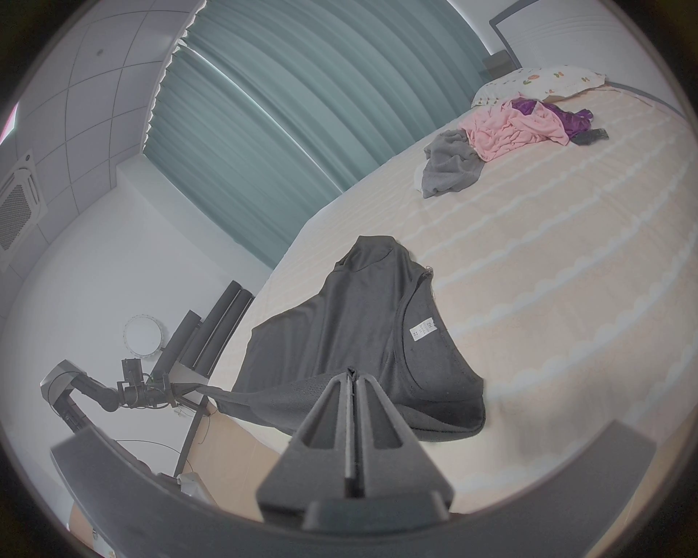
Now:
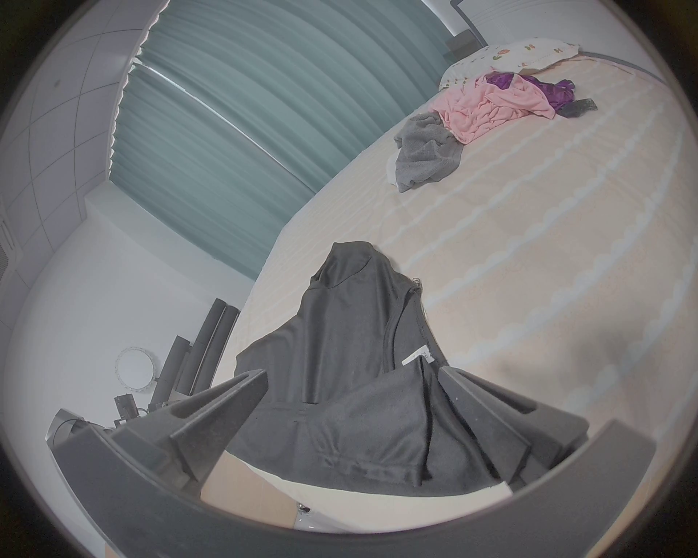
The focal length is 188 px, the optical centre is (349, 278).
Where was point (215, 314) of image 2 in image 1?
[229, 295]
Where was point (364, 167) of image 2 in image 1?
[392, 173]
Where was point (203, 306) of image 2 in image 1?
[219, 286]
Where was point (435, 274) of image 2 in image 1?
[445, 265]
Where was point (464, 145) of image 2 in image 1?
[485, 162]
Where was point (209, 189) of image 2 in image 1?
[241, 175]
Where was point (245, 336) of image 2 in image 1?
[262, 313]
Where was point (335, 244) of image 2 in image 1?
[360, 237]
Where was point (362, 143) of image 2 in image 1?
[393, 149]
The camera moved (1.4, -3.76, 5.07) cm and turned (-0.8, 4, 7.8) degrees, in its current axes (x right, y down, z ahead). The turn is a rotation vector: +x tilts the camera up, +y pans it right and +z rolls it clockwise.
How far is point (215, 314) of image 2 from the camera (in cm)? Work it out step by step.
Match in image 1: (229, 295)
Lens distortion: too large to triangulate
Estimated depth: about 195.0 cm
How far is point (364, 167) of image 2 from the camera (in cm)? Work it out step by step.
Match in image 1: (392, 173)
Lens distortion: too large to triangulate
Estimated depth: about 76.8 cm
